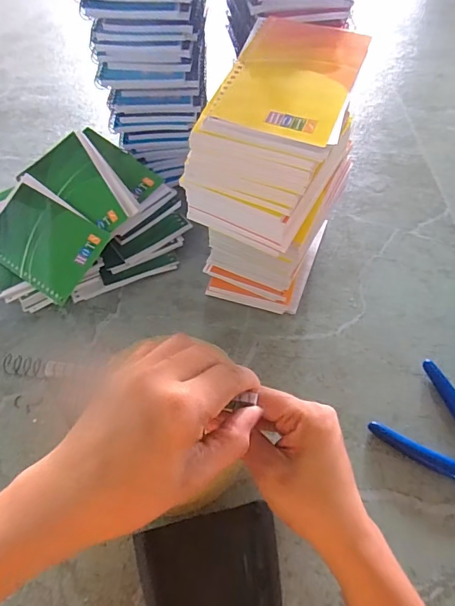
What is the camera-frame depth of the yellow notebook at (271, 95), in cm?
29.3
